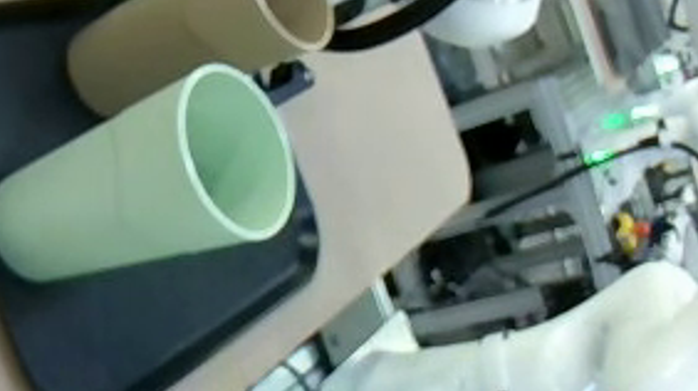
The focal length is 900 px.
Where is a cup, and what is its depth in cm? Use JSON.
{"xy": [152, 209], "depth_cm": 41.4}
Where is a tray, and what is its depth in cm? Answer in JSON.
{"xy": [102, 342], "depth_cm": 54.8}
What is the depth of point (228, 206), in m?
0.471
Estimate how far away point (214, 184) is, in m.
0.483
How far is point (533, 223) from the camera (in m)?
2.679
